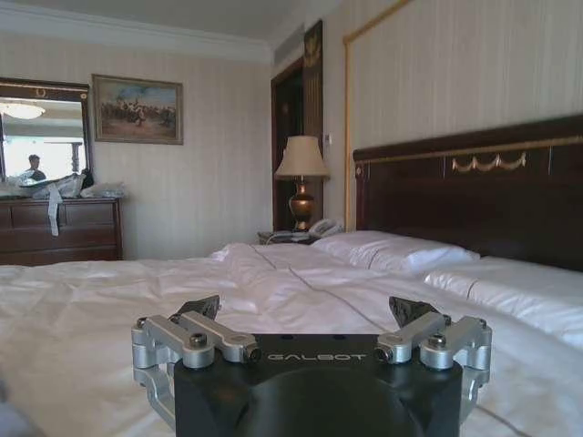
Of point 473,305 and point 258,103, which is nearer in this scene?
point 473,305

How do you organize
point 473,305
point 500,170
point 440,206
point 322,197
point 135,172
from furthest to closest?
point 135,172, point 322,197, point 440,206, point 500,170, point 473,305

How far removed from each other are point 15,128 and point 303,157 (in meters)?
2.54

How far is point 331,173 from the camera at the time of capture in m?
2.83

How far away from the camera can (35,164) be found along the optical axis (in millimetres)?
3158

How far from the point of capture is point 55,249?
113.57 inches

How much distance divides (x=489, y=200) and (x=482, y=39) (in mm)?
709

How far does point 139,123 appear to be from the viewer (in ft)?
11.44

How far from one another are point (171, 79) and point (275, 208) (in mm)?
1709

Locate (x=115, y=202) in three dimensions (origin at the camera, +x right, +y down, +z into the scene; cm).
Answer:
(-146.1, -15.8, 302.8)

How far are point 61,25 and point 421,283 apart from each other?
3.76 metres

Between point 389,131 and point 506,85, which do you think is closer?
point 506,85

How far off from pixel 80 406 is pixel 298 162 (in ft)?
7.23

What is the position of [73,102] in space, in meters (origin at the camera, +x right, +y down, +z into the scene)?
(-1.946, -1.084, 3.227)

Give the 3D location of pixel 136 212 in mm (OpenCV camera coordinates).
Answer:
(-1506, -85, 3562)

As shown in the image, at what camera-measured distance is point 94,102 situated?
3.32 meters

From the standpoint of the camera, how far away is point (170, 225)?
370.3 centimetres

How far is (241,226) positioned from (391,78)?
237.4 cm

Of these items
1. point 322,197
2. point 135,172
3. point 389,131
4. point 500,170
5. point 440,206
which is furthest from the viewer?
point 135,172

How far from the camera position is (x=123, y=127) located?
3435mm

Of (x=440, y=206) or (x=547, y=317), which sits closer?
(x=547, y=317)

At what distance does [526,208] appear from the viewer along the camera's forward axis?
1359 millimetres

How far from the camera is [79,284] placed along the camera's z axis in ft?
4.37
